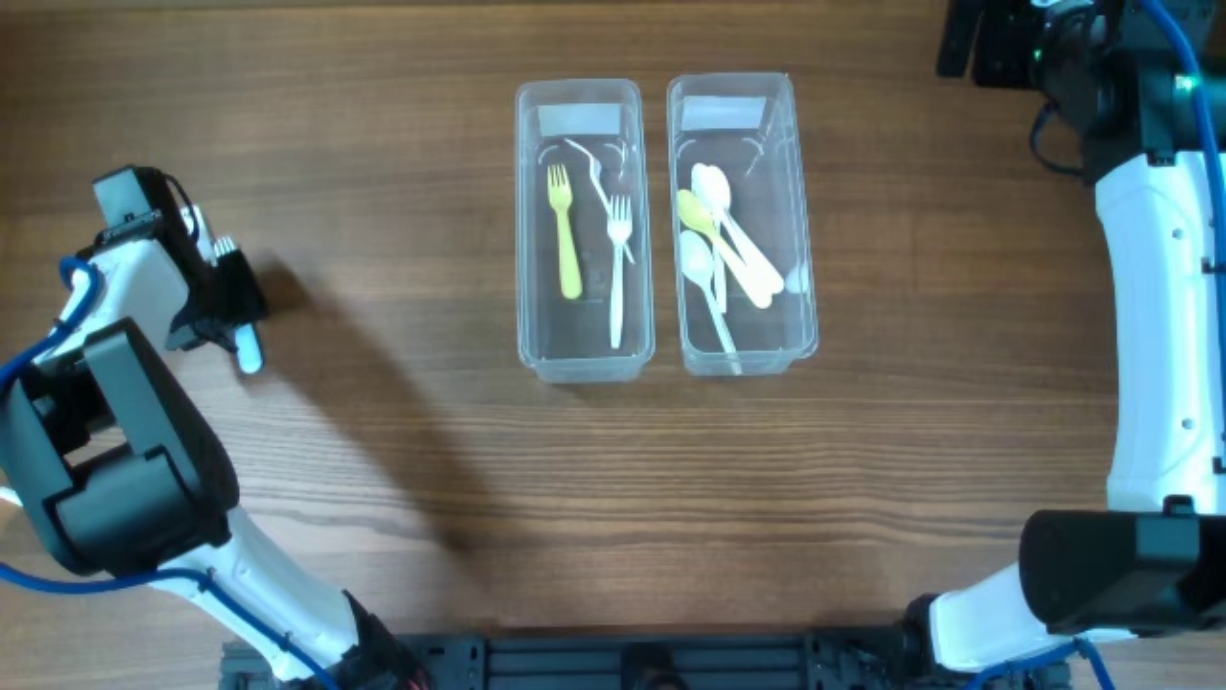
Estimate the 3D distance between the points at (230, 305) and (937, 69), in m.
0.653
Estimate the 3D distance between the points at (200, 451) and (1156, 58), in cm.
55.5
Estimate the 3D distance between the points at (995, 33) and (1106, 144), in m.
0.169
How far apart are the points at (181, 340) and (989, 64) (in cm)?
73.7
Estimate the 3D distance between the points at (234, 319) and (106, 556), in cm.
39.1
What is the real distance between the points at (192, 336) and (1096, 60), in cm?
77.2
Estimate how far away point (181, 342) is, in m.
0.835
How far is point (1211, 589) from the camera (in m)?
0.451
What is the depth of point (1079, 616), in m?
0.454
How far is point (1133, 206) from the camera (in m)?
0.446
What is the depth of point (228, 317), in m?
0.841
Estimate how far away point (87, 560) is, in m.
0.486
